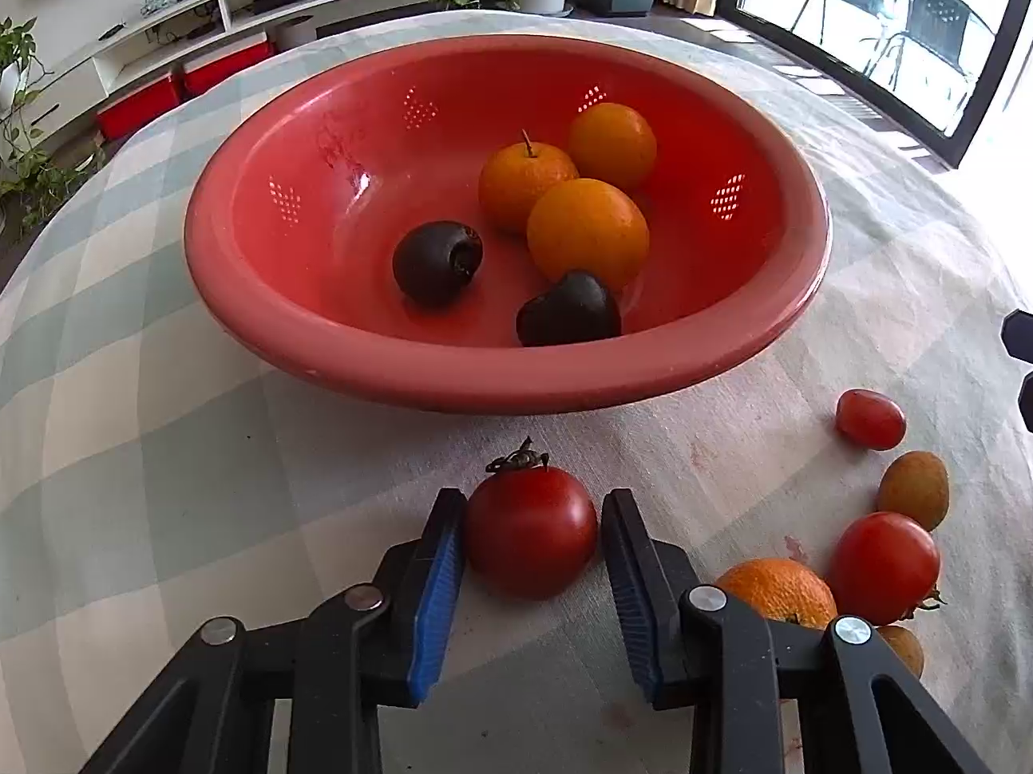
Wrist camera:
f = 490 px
To place the orange @ [777, 591] at the red tomato @ [532, 543], the robot would have to move it horizontally to the left in the image.
Horizontally in the image, the brown fruit @ [913, 489] is, relative to the red bowl @ [470, 388], to the right.
Left/right direction to push the small oval tomato @ [871, 420] to the red bowl @ [470, 388]: left.
For the red tomato @ [532, 543] versus the red bowl @ [470, 388] in the camera frame, the vertical direction is down.
Considering only the image's vertical axis, the way the orange @ [777, 591] lies from the small oval tomato @ [871, 420] is down.
versus the small oval tomato @ [871, 420], the red bowl @ [470, 388] in camera depth: closer
